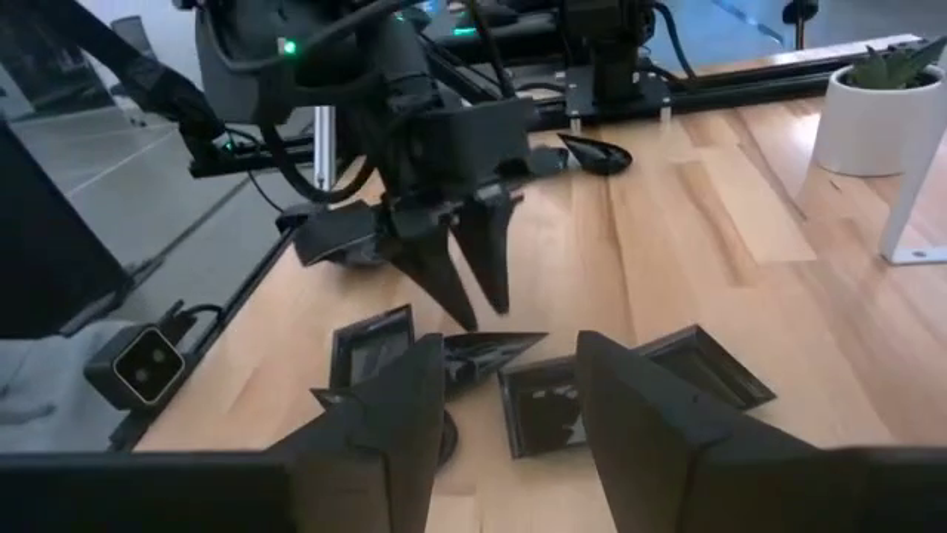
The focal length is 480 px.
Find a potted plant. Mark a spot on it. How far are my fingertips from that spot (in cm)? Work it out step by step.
Where the fingertips would meet: pixel (516, 351), depth ≈ 10.9 cm
Potted plant: pixel (885, 96), depth ≈ 36.8 cm
Ahead = object depth - fingertip depth = 36.8 - 10.9 = 25.9 cm
Right of the fingertips ≈ 31.2 cm
Down from the fingertips ≈ -15.3 cm
Total distance = sqrt(ahead^2 + right^2 + down^2) = sqrt(25.9^2 + 31.2^2 + (-15.3)^2) = 43.3 cm
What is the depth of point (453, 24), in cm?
94.5
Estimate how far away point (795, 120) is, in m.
0.520
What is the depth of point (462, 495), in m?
0.254
